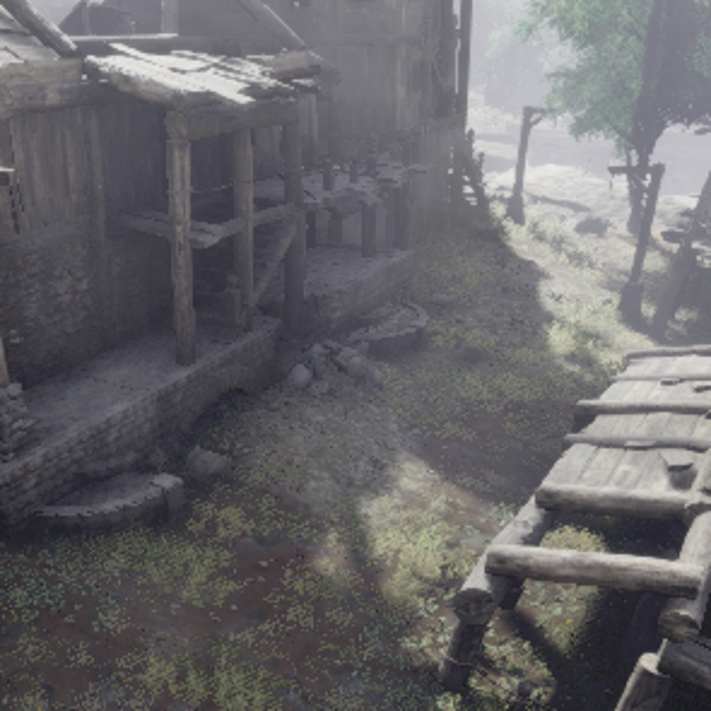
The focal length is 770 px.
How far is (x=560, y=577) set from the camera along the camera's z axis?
10.3 meters

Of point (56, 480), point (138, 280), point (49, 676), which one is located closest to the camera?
point (49, 676)

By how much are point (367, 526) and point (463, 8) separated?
2422cm

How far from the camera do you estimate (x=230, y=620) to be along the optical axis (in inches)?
456

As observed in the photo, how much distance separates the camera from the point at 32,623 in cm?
1051

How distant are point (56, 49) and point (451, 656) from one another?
13.2m

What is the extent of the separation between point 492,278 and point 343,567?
697 inches

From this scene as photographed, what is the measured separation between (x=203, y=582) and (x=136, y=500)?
199cm

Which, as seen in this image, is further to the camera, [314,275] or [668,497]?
[314,275]

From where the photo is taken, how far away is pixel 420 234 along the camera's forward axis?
30763 millimetres

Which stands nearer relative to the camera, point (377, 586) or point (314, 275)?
point (377, 586)

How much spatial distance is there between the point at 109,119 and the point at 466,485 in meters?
10.7

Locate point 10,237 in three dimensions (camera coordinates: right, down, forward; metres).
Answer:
(-6.53, -2.22, 14.14)

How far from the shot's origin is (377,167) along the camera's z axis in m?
25.8

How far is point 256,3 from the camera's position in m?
23.2

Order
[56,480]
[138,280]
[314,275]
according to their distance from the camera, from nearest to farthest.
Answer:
[56,480]
[138,280]
[314,275]

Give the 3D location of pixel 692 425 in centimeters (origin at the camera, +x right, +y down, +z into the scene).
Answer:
(589, 138, 1497)

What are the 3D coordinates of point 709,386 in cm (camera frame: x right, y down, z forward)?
(666, 76, 1630)

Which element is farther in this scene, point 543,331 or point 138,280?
point 543,331

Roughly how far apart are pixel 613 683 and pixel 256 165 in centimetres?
1571

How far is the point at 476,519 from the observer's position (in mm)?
15753

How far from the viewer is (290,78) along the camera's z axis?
1760 cm

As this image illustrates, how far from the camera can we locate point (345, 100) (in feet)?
92.3
